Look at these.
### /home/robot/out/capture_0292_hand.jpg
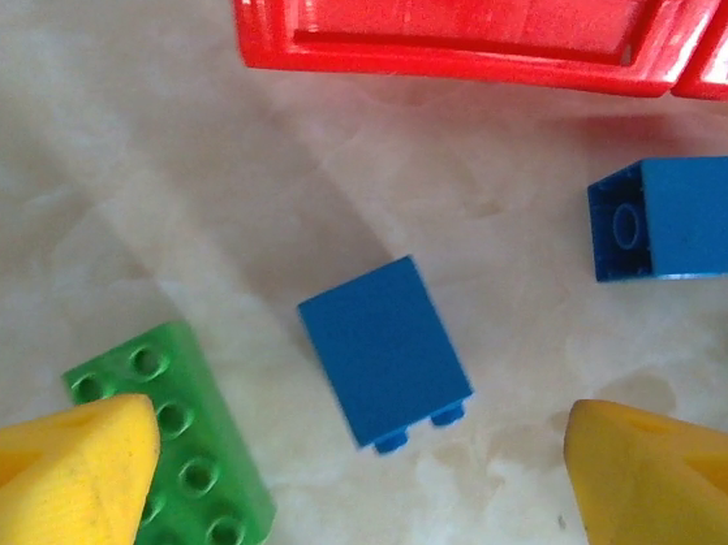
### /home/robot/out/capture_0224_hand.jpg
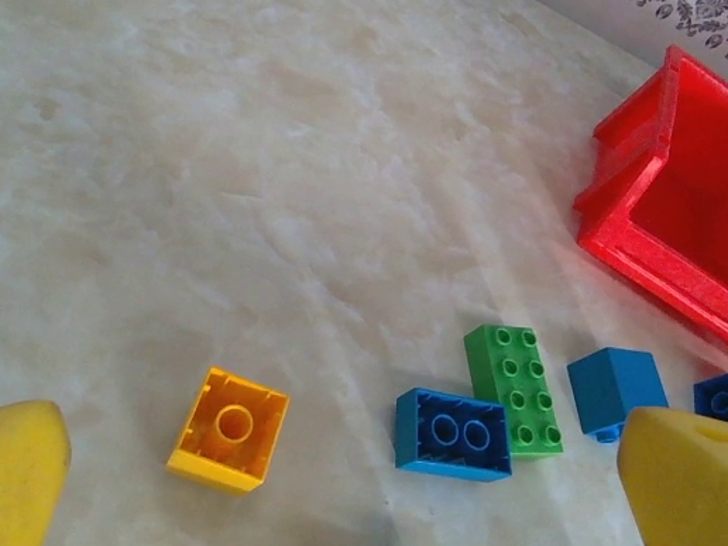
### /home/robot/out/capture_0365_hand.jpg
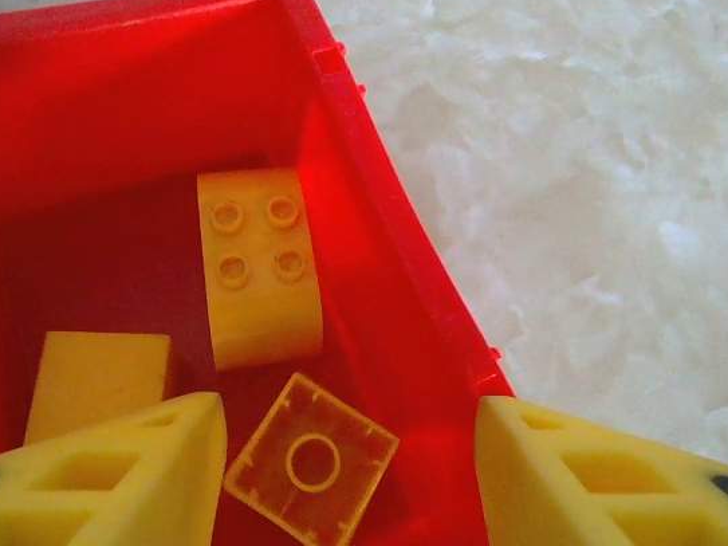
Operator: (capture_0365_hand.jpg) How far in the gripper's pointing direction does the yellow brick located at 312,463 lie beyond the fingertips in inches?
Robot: 0.9 inches
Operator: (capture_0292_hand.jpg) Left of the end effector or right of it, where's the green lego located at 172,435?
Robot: left
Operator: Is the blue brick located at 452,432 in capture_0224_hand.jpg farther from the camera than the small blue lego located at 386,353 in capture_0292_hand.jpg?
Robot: yes
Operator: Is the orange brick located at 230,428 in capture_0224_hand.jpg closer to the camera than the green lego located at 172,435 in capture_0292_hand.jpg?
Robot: no
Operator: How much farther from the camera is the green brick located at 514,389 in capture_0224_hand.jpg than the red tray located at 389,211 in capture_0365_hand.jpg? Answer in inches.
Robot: 5.6 inches
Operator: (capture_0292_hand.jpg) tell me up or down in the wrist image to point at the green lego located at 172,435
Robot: down
